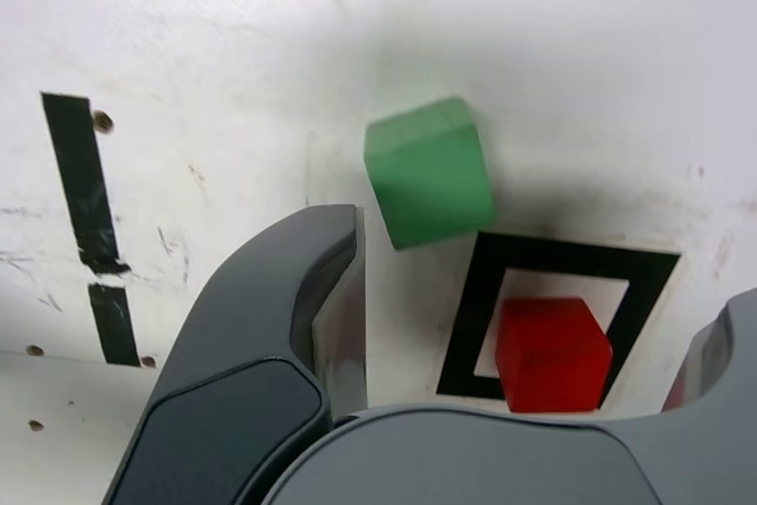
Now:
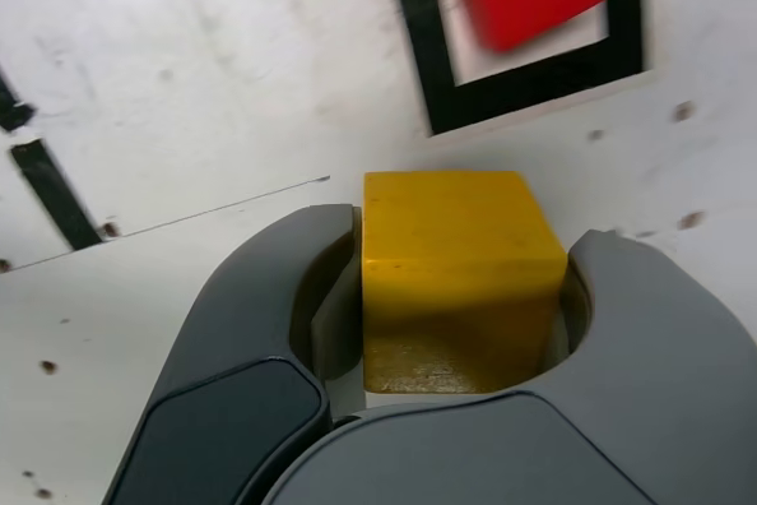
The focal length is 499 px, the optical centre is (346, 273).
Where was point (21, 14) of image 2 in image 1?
[154, 210]
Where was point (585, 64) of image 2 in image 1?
hidden
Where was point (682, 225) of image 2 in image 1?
hidden
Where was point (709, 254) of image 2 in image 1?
out of view
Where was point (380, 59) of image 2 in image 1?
[423, 342]
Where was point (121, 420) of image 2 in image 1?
[83, 477]
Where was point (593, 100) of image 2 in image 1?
hidden
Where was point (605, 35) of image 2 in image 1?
hidden
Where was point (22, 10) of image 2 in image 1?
[157, 208]
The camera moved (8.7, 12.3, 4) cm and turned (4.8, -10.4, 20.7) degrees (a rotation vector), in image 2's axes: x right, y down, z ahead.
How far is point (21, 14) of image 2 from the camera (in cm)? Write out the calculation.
Same point in image 1: (154, 210)
Lens distortion: small
Corrected for the turn = (154, 210) rotated by (-4.8, 10.4, -20.7) degrees = (249, 306)
Parallax in y = 306 - 14 = 292 px
Pixels from centre = 306 - 273 = 33 px
Depth = (focal length * move down - pixels from centre * move ahead) / parallax = (499 * 12.3 - 33 * 4) / 292 = (6137.7 - 132) / 292 = 6005.7 / 292 = 20.6 cm
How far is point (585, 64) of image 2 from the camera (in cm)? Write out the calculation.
Same point in image 1: hidden, so can't triangulate
Depth ≈ 20.9 cm
